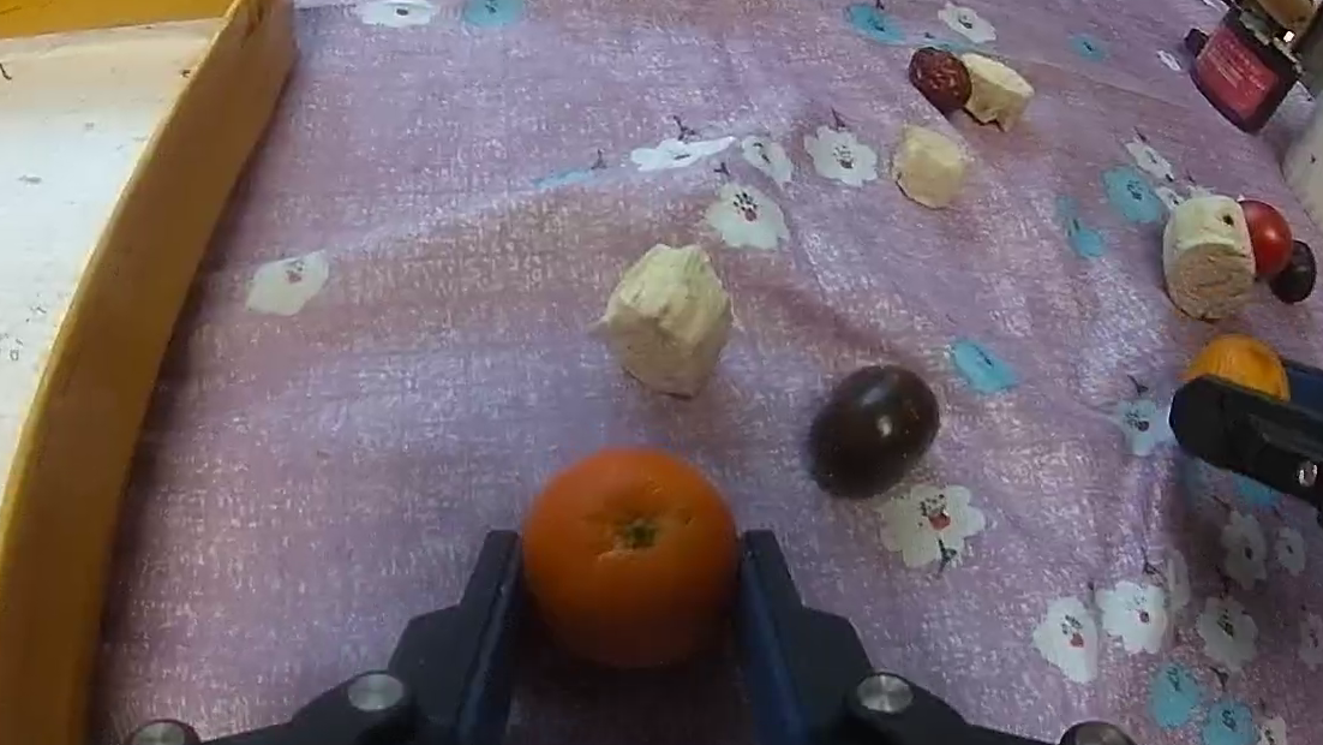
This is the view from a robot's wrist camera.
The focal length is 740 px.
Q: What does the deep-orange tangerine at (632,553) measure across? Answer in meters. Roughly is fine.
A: 0.03 meters, roughly.
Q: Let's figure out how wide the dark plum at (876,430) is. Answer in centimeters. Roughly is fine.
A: Around 3 centimeters, I'd say.
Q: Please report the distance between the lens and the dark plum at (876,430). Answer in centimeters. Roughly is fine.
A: About 13 centimeters from the camera.
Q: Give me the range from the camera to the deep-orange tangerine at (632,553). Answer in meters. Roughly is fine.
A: Estimated at 0.10 meters.
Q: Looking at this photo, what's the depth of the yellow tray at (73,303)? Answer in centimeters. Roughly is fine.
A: Its depth is about 9 centimeters.
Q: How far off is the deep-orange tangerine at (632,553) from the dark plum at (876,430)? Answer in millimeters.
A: Roughly 55 millimeters in a straight line.
